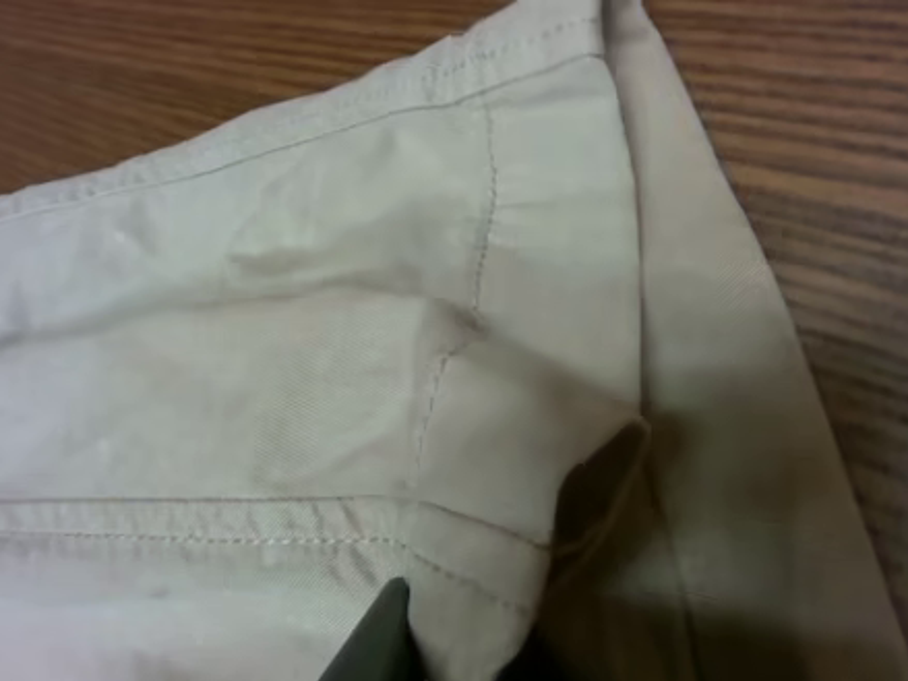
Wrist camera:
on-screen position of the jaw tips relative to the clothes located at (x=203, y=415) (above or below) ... below
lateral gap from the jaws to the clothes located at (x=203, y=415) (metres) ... left: 0.053
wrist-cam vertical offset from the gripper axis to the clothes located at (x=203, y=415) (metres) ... up: 0.001
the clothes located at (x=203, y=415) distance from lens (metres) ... 0.147
